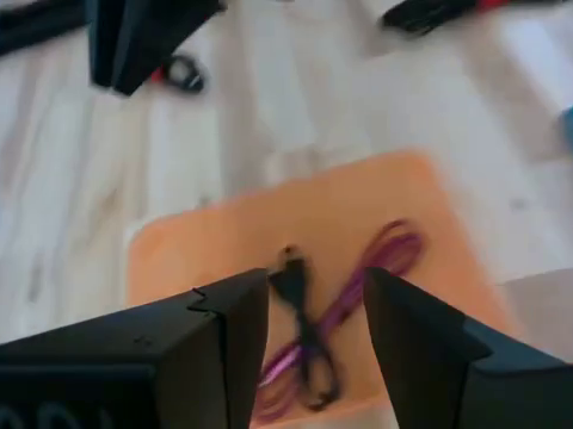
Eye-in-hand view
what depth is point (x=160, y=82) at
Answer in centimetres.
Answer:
40.6
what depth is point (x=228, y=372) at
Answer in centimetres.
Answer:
5.9
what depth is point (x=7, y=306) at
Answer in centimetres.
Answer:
31.7
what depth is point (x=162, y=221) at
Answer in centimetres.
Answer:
32.4
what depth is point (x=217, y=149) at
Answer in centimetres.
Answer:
34.7
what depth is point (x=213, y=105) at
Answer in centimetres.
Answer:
37.6
